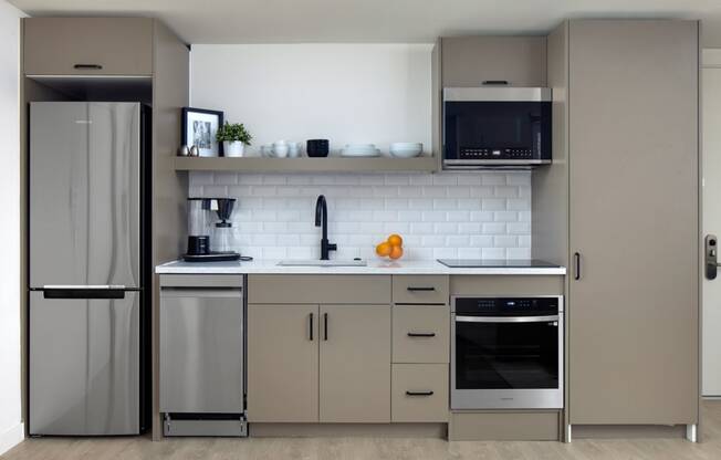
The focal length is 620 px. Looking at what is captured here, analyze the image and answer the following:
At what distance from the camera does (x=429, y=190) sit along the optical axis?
402 centimetres

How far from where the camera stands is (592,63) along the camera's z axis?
132 inches

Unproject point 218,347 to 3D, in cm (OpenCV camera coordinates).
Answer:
(-76, 63, 336)

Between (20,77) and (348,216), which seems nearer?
(20,77)

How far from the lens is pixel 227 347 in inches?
132

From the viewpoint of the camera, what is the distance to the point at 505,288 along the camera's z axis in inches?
133

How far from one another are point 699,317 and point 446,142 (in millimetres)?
1666

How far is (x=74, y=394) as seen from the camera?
3.34m

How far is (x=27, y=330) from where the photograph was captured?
3.33m

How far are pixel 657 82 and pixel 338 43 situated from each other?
6.16ft

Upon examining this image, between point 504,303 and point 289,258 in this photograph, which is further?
point 289,258

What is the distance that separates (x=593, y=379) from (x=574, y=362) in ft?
0.45

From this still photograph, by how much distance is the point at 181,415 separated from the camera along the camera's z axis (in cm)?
342

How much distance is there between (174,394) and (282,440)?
636 mm

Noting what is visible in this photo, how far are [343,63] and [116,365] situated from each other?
2.24 m

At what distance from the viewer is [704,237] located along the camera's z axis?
4.12 m

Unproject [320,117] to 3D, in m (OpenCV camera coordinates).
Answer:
(-0.26, -0.72, 3.99)

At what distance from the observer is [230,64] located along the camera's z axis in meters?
3.98

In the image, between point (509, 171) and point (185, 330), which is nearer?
point (185, 330)

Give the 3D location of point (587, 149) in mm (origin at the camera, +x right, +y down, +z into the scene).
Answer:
(1217, -429, 3346)

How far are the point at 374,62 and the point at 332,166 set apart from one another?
2.63 ft
